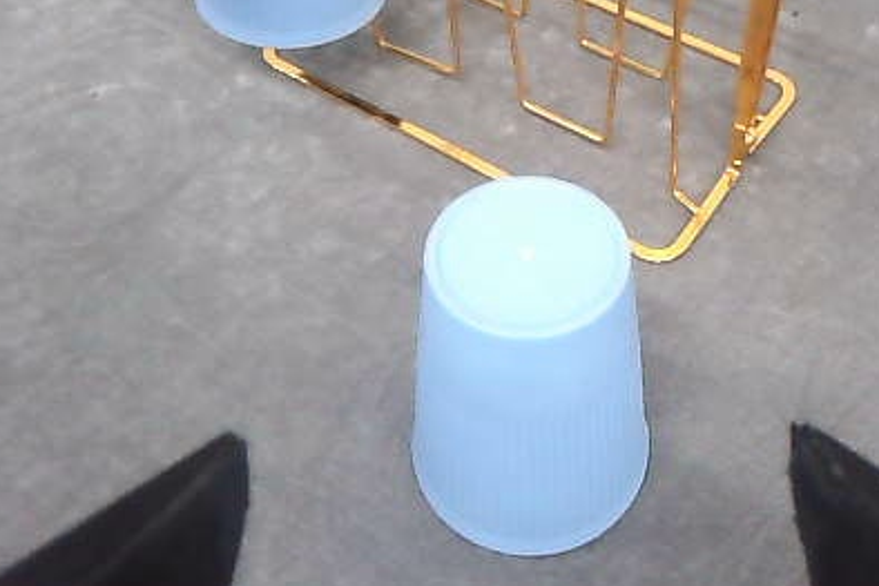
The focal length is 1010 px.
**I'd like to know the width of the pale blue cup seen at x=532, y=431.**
The pale blue cup seen at x=532, y=431 is approximately 64 millimetres in width.

